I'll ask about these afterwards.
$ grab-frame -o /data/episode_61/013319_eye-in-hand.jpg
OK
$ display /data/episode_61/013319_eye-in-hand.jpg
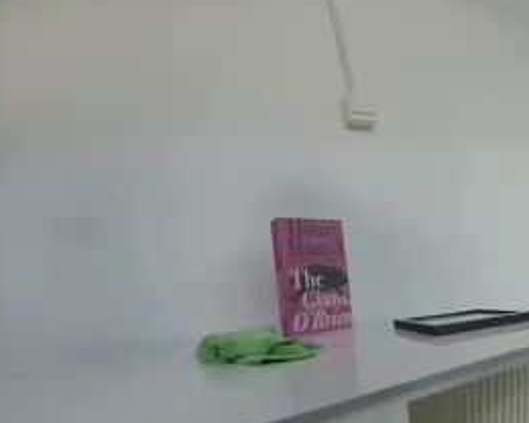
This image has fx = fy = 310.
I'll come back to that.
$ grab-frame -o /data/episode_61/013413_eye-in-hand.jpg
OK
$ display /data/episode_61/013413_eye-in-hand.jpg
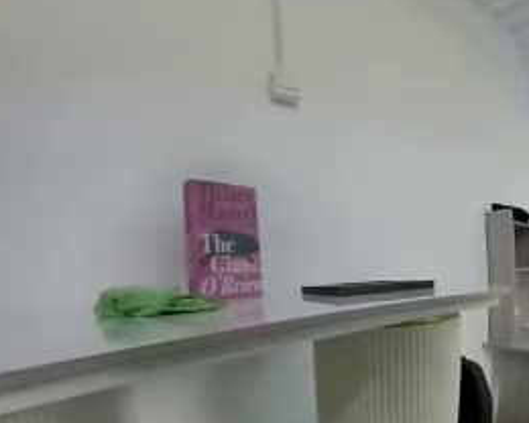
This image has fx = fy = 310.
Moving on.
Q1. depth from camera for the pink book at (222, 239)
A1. Approximately 62.3 cm

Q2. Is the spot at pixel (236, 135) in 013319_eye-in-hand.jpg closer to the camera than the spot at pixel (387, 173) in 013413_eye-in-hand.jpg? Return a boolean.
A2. True

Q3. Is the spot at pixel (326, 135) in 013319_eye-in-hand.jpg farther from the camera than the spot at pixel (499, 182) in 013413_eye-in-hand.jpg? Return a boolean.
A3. False

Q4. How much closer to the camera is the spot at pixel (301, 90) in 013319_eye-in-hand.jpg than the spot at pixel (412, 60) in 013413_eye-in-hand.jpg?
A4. 37.2 cm

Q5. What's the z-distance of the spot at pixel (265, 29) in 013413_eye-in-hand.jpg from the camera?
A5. Approximately 96.4 cm

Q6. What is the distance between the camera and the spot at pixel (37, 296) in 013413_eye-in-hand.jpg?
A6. Approximately 55.5 cm

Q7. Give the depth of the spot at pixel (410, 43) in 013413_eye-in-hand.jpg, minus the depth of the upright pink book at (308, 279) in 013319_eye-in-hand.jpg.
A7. 68.5 cm

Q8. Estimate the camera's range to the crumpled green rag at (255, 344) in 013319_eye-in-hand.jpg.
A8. Approximately 38.4 cm

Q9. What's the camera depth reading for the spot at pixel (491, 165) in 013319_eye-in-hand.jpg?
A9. Approximately 89.2 cm

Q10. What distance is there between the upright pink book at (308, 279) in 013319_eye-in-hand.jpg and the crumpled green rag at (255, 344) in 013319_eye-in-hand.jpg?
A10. Approximately 23.6 cm

